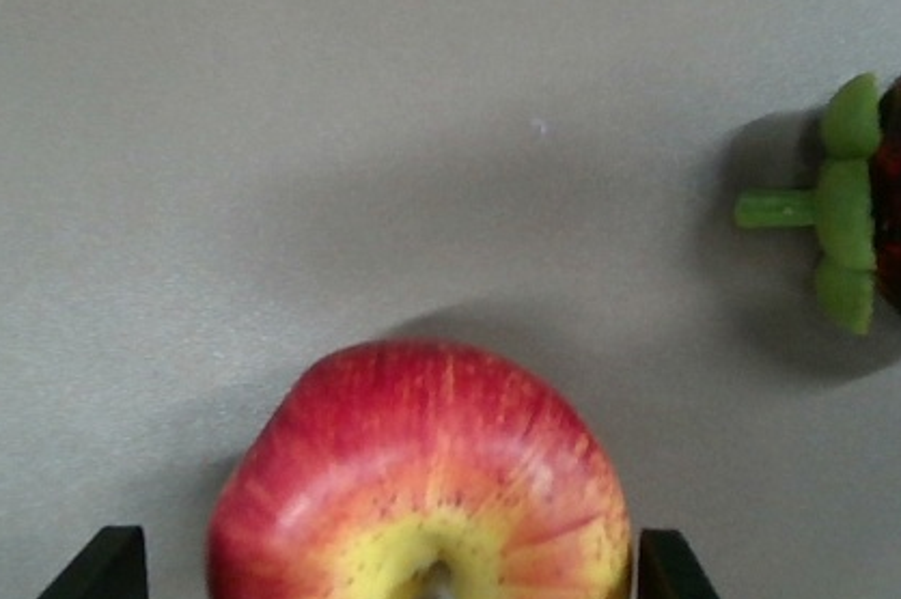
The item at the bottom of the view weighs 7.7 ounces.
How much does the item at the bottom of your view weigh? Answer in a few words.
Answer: 7.7 ounces
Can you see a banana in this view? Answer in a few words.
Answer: No, there's no banana.
Measure how far the apple at pixel (419,552) sits above or below the gripper's centerline in the wrist view. No need to be exact.
Answer: 19 millimeters up.
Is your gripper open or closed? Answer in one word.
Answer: Open
Measure the sideways offset of the apple at pixel (419,552) from the jaws. No need to be exact.
Answer: 6 millimeters to the right.
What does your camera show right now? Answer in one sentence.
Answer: A red and yellow apple sits on a plain grey surface between two dark gripper fingers, with a dark red object with a green leafy top and stem partly visible at the right edge.
